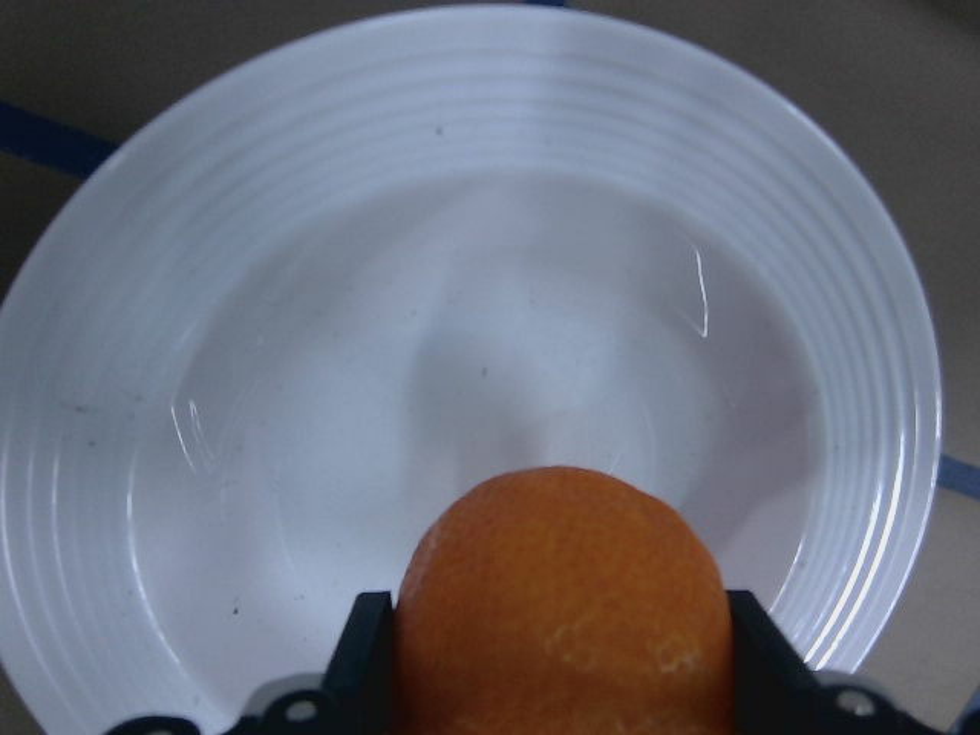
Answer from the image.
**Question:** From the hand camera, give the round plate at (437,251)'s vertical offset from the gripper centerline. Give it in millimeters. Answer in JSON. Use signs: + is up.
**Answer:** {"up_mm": 83}

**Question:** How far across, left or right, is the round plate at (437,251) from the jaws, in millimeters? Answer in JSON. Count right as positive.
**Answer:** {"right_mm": -25}

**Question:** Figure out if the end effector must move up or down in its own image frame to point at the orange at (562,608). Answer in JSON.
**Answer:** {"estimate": "up"}

